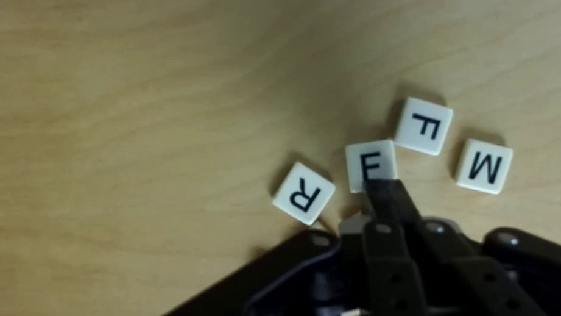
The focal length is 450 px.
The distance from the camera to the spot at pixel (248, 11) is 16cm.
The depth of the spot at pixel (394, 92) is 17cm.
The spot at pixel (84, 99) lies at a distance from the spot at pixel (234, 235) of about 8cm.
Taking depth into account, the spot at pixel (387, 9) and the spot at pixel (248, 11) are 5cm apart.
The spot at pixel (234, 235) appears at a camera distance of 18cm.
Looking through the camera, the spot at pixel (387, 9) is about 16cm away.
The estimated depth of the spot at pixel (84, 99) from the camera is 17cm.
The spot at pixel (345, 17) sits 16cm from the camera.
